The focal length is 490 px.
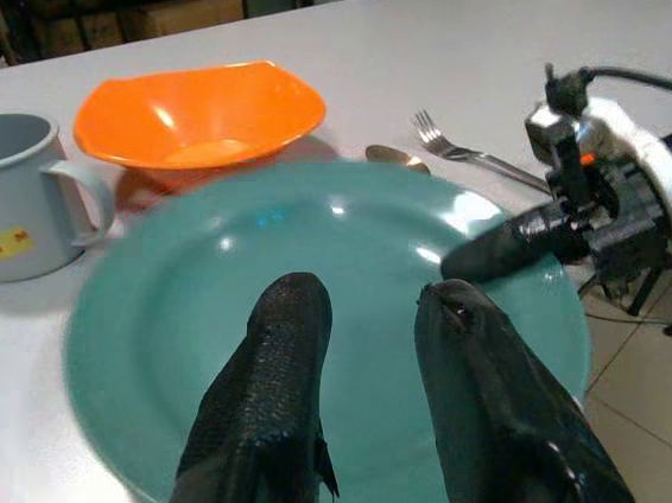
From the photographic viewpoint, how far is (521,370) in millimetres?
66

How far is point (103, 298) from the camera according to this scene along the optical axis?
233 millimetres

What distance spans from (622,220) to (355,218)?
0.144m

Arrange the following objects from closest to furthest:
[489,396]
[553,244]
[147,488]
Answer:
[489,396] → [147,488] → [553,244]

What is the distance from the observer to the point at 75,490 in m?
0.187

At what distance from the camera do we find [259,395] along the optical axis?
2.41 inches

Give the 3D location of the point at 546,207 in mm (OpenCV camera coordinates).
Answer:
(103, -22, 237)

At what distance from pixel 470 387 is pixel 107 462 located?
0.153 meters

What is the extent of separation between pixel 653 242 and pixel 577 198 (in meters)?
0.037

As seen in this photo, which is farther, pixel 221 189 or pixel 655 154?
pixel 221 189

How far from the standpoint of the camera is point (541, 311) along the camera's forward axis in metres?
0.230

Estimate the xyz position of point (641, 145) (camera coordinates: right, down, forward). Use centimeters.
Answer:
(13.5, -4.7, 21.3)

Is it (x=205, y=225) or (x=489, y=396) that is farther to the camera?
(x=205, y=225)

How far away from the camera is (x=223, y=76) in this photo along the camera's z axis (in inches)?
16.53

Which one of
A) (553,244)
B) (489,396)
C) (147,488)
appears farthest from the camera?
(553,244)

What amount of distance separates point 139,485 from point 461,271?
0.177 meters

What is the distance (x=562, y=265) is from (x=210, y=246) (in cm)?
19.0

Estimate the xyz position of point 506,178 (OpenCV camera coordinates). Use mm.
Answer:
(133, -57, 377)

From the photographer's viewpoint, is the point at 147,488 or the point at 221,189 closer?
the point at 147,488

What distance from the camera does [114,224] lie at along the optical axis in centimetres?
31.3

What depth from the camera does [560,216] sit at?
9.06 inches

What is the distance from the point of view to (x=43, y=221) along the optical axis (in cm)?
26.7

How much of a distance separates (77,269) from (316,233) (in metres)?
0.143
